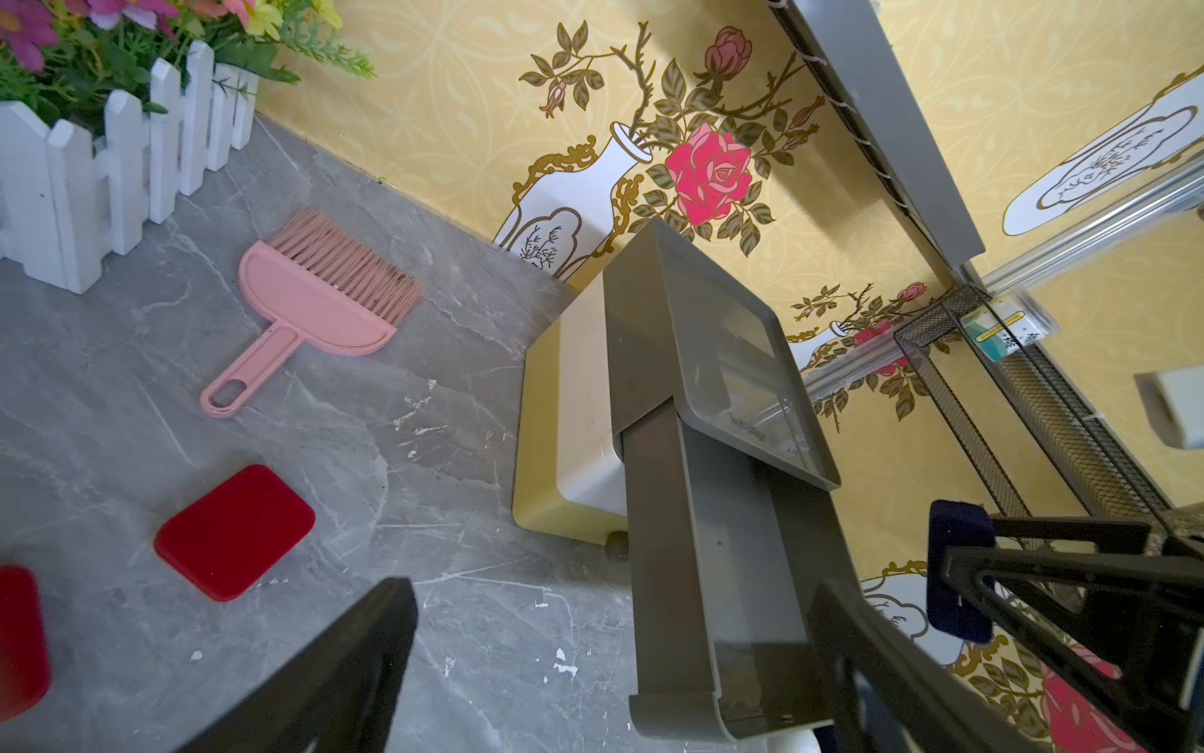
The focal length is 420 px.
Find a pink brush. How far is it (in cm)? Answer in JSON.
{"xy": [336, 299], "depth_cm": 36.9}
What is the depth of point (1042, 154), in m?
0.57
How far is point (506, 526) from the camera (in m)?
0.38
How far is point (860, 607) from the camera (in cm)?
7.9
